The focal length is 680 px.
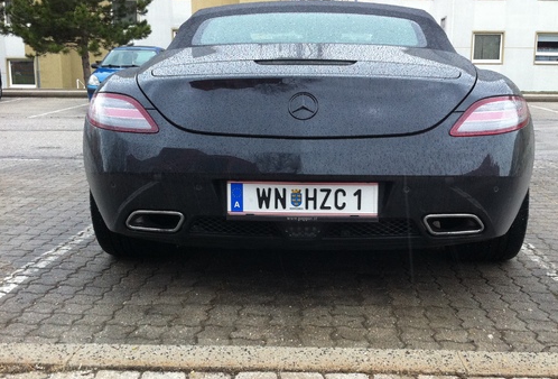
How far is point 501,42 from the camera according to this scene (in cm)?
2935

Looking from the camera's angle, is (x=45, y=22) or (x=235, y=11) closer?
(x=235, y=11)

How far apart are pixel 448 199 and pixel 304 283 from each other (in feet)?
3.17

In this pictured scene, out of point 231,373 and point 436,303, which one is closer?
point 231,373

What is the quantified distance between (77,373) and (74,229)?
2250 mm

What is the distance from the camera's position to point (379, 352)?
249 cm

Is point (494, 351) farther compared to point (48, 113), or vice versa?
point (48, 113)

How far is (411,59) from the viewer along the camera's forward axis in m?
2.99

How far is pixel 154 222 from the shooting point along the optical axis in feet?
9.50

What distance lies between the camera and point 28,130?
38.9 feet

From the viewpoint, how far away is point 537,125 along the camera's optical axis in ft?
44.6

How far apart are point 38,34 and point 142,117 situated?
78.2 feet

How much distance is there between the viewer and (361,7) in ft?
13.2

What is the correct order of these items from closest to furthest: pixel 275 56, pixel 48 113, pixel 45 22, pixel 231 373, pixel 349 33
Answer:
pixel 231 373, pixel 275 56, pixel 349 33, pixel 48 113, pixel 45 22

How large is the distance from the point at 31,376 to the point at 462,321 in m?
1.72

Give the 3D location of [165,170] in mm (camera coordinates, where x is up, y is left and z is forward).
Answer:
(74, 453, 2721)

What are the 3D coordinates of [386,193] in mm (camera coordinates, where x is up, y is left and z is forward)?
(-15, -424, 2657)

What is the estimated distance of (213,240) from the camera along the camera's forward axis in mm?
2832

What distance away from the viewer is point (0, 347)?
8.43 feet

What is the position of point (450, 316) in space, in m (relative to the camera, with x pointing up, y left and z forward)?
(-0.56, -0.75, 2.92)

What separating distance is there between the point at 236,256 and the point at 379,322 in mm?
1156

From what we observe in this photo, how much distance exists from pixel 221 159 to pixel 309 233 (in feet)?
1.54

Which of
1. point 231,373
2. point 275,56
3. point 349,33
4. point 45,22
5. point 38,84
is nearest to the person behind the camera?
point 231,373
